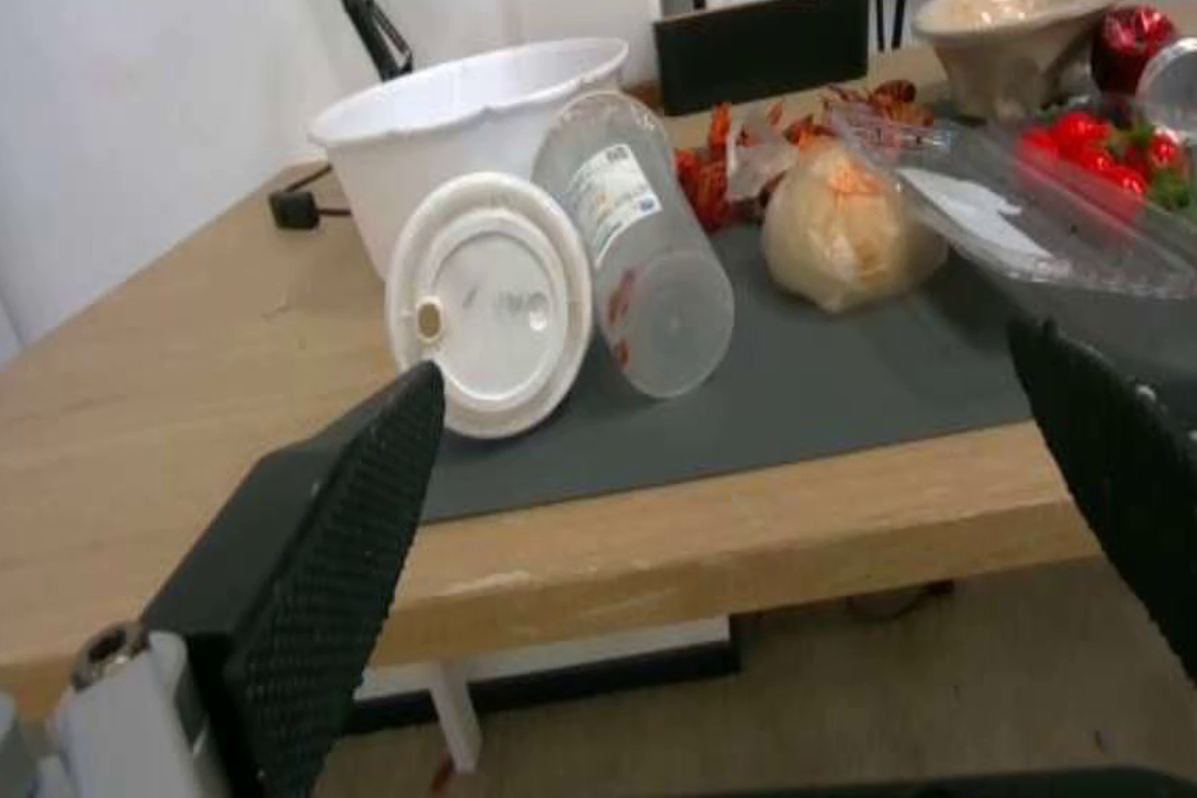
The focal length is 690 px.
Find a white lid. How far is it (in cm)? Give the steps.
Pixel: (489, 302)
Opposite edges: (386, 305), (590, 305)
Size in pixels = 590 - 386 = 204 px
Actual size ≈ 8.7 cm
Distance from the camera = focal length · actual size / size in pixels = 690 · 8.7 / 204 = 29.4 cm
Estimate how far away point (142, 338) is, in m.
0.498
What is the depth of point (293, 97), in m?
0.841
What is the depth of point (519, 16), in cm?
79.4
